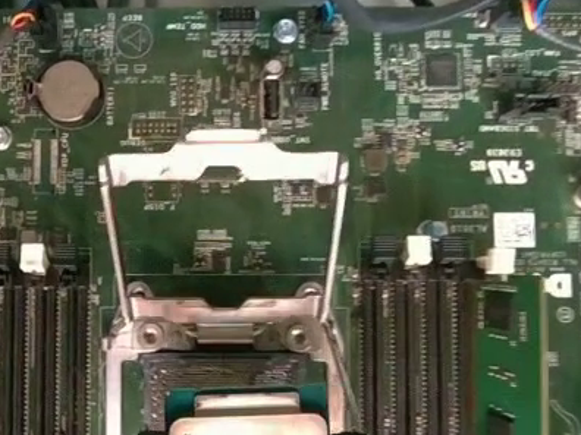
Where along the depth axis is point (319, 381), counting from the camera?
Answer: 18.0cm
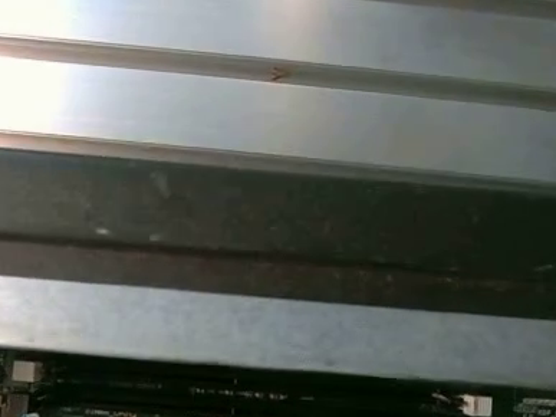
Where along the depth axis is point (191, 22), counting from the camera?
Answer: 23.8cm
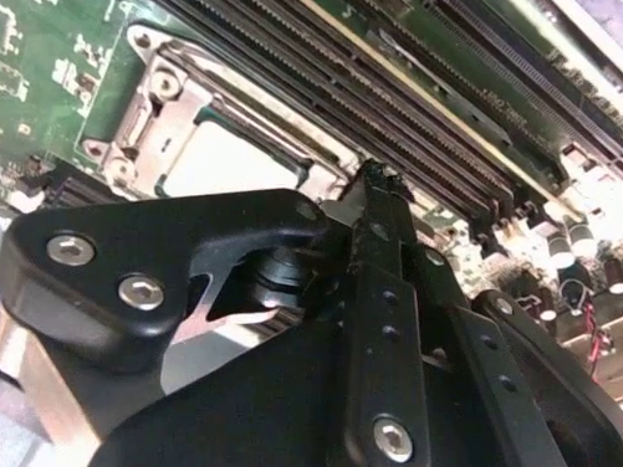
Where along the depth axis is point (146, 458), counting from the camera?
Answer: 5.6cm
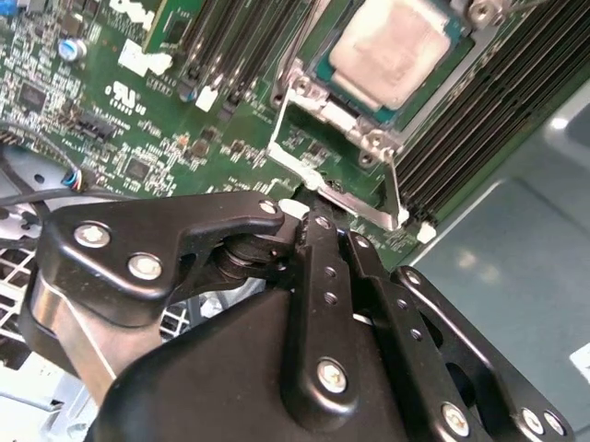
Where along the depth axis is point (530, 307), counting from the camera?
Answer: 14.9cm
